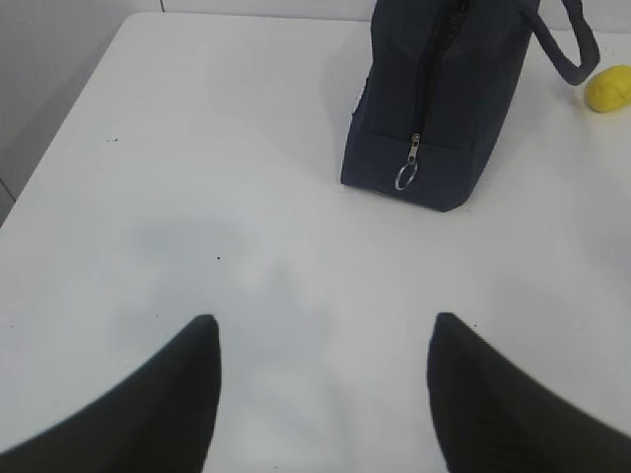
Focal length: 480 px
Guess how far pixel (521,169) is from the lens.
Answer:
17 inches.
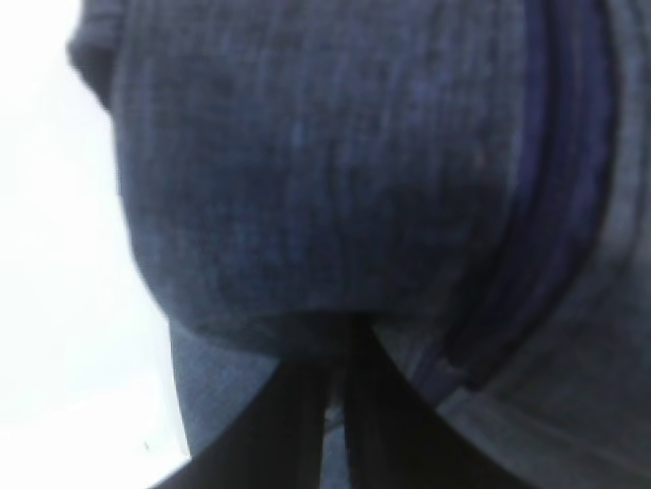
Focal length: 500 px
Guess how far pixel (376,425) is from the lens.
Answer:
3 inches.
